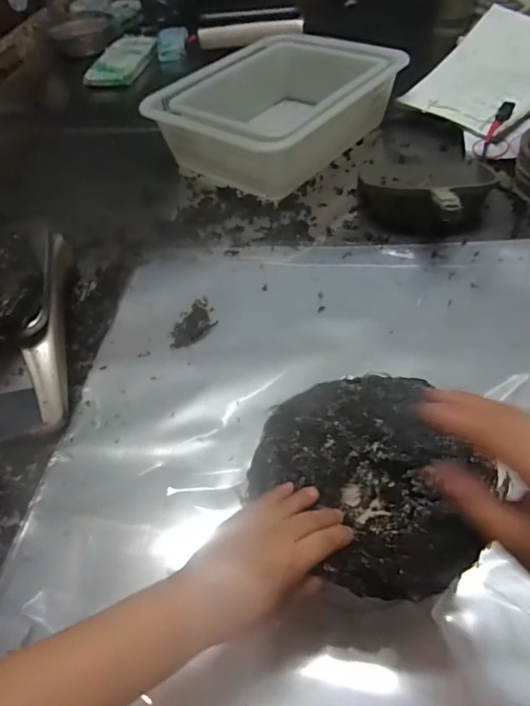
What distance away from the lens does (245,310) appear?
2.214 feet

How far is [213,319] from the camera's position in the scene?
666 millimetres

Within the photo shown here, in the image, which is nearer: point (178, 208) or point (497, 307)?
point (497, 307)

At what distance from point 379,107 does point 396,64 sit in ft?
0.249

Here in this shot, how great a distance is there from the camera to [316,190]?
846 mm

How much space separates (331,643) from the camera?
463 millimetres

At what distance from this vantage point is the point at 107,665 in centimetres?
29.3

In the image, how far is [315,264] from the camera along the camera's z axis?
723 millimetres

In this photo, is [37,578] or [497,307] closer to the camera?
[37,578]

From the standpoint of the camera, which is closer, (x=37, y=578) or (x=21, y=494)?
(x=37, y=578)

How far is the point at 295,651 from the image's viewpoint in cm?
46.0

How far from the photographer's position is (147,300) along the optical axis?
696 mm

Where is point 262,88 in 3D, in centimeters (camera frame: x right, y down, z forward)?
(-0.6, -55.6, 100.5)

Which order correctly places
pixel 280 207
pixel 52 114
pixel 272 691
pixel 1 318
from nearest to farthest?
1. pixel 272 691
2. pixel 1 318
3. pixel 280 207
4. pixel 52 114

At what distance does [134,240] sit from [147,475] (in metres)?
0.450

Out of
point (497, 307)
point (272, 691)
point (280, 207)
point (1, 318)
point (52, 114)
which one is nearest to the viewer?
point (272, 691)

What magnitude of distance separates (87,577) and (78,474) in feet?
0.365

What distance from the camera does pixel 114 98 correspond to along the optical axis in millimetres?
1262

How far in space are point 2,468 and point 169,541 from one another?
208 millimetres

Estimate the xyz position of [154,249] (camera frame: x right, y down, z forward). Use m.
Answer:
(-0.186, -0.175, 0.806)

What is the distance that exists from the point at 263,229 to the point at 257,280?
5.30 inches

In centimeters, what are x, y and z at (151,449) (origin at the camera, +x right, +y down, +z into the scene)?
(-12.9, 11.0, 54.3)

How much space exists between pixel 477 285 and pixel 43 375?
57.8cm
